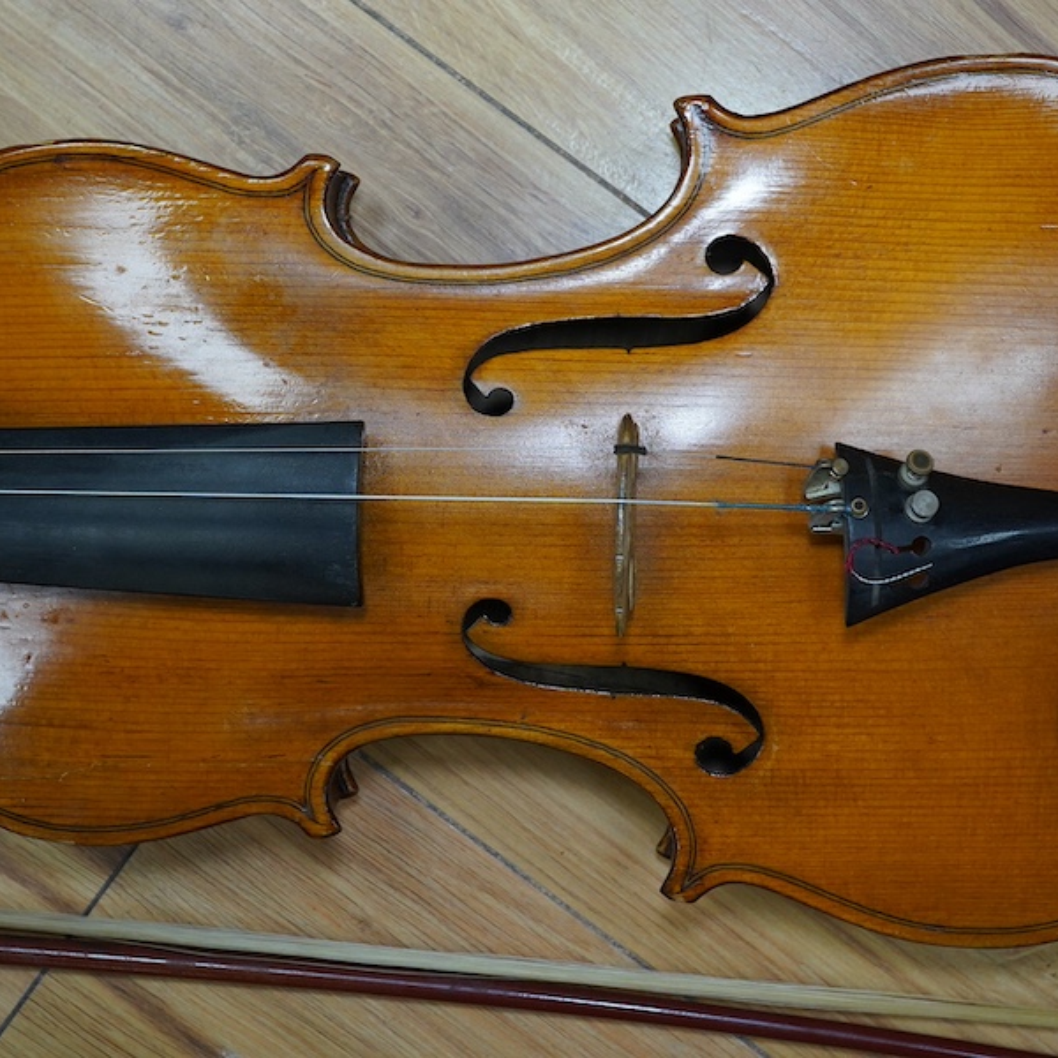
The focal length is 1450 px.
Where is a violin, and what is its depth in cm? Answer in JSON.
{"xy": [607, 503], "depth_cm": 33.0}
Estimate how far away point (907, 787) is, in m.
0.340
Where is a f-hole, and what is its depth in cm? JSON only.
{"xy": [626, 327], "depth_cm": 33.8}
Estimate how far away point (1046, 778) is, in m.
0.340
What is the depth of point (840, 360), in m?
0.332
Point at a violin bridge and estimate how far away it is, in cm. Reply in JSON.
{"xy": [626, 522], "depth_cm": 32.7}
